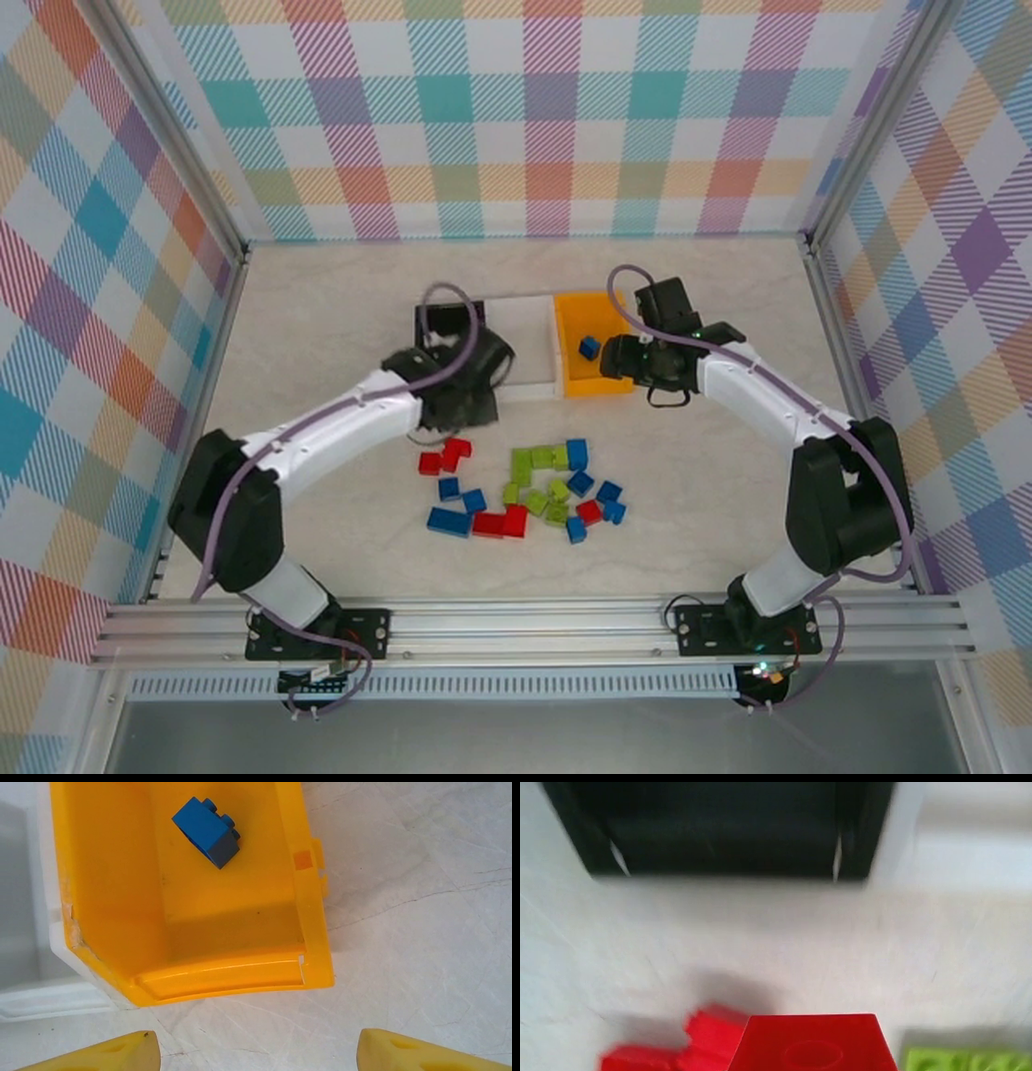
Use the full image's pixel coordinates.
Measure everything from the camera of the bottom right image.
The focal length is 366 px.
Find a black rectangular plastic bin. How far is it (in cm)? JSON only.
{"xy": [724, 841], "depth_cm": 14.5}
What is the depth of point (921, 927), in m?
0.199
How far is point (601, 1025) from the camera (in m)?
0.184
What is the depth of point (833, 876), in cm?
16.0
